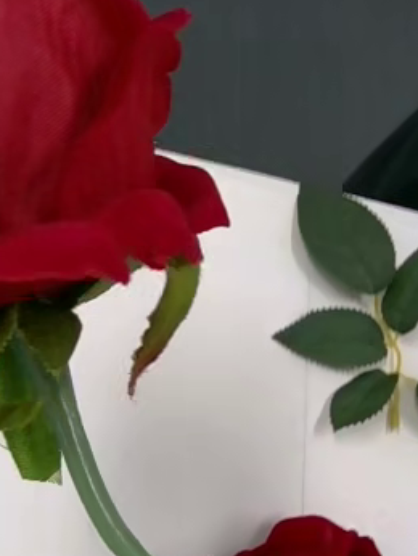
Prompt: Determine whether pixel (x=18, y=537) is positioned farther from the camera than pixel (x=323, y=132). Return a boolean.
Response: false

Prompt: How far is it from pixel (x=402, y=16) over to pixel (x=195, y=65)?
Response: 57.2 centimeters

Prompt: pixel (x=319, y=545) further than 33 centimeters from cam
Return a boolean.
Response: false

